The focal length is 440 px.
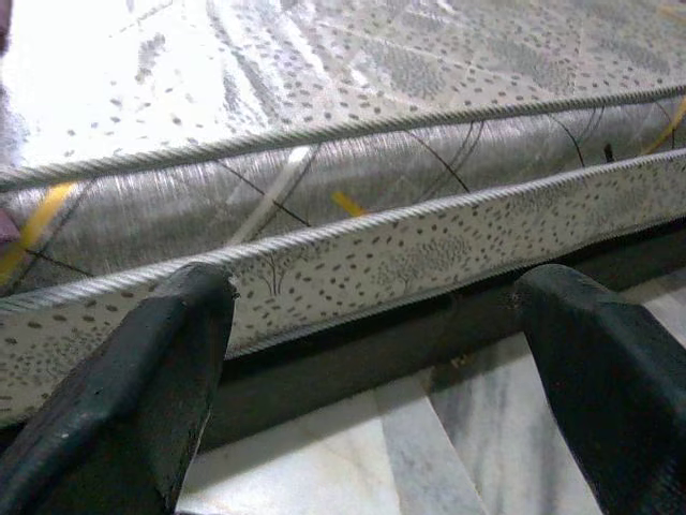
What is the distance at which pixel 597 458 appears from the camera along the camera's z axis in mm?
73

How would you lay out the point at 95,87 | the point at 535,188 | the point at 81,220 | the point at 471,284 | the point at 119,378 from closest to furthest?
the point at 119,378 → the point at 81,220 → the point at 95,87 → the point at 535,188 → the point at 471,284

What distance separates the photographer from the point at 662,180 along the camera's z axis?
523mm

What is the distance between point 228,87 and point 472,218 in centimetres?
23.7

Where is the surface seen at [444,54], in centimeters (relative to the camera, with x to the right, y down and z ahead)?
(10.1, -19.8, 43.4)

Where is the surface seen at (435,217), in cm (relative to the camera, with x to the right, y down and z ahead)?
(7.9, -3.1, 37.4)

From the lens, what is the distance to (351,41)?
0.426 meters

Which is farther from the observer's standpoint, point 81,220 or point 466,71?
point 466,71

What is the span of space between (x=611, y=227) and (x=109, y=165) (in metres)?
0.589

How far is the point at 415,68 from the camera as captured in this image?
0.404m

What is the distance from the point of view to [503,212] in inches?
16.46

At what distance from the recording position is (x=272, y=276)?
13.30 inches

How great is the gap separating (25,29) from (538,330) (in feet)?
1.474

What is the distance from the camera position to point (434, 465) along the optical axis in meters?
0.596

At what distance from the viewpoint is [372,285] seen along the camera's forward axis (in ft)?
1.367

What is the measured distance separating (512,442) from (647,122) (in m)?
0.455

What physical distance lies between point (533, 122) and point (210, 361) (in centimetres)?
37.8

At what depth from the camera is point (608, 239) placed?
2.025ft

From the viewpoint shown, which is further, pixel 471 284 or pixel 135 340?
pixel 471 284

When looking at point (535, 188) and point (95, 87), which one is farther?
point (535, 188)

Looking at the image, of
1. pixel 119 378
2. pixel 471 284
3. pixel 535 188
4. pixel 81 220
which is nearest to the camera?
pixel 119 378

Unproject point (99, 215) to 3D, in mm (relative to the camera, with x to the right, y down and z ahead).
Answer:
(-145, -23, 260)

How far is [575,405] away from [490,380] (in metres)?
0.666
